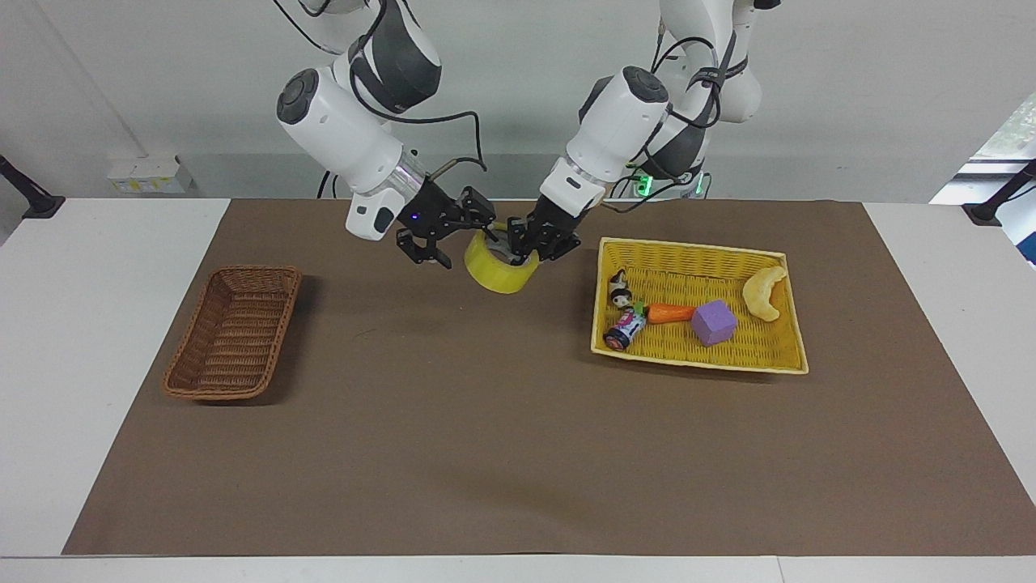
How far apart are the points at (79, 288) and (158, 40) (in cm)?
91.6
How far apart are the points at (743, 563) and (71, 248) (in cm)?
151.2
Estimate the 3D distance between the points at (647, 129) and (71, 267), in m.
1.259
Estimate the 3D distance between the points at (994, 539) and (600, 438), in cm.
64.5
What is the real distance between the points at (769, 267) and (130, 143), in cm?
214.9
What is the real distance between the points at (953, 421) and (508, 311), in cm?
86.2
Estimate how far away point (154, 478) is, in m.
0.840
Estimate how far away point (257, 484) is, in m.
0.838
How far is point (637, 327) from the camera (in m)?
0.974
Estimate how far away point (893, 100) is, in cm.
175.3
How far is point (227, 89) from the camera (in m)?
1.669
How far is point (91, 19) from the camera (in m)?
1.472
